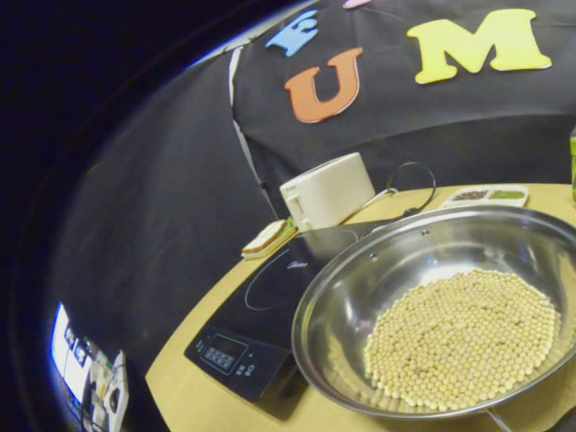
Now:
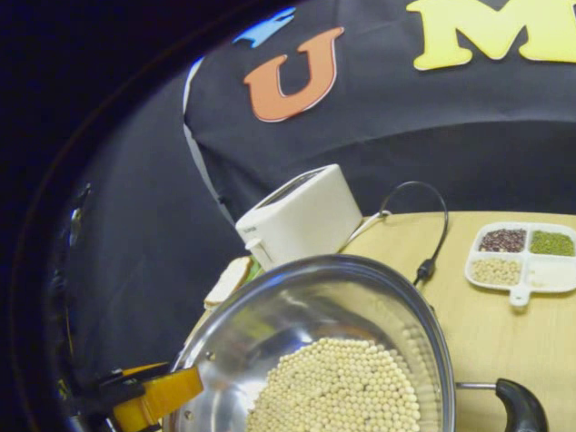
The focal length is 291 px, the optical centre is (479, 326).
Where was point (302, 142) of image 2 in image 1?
[333, 140]
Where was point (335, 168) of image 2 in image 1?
[356, 155]
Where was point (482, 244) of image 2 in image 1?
[454, 198]
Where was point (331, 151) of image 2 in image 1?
[355, 146]
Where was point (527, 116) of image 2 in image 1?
[499, 114]
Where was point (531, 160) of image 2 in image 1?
[506, 147]
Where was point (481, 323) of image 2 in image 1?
hidden
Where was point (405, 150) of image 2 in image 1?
[410, 144]
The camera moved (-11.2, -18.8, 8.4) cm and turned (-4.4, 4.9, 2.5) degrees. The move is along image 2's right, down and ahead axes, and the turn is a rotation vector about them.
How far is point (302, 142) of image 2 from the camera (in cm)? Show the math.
Same point in image 1: (333, 140)
Lens distortion: too large to triangulate
Depth ~ 45.8 cm
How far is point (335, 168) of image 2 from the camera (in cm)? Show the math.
Same point in image 1: (356, 155)
Lens distortion: too large to triangulate
Depth ~ 41.8 cm
